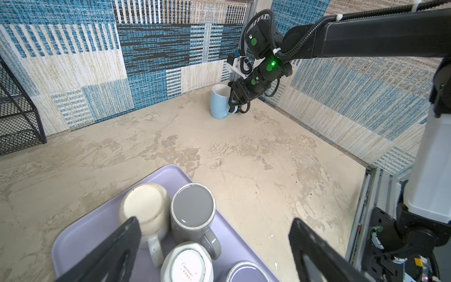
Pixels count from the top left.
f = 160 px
To get the white mug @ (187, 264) over to the lilac tray @ (90, 230), would it have to go right or left in the image?
left
If we drive the gripper forward 3 cm, do the fingertips stop short of the point where they'd be even with the white mug?
yes
depth check: moving the white mug to the lilac tray @ (90, 230), does it go closer to the camera or farther from it?
farther
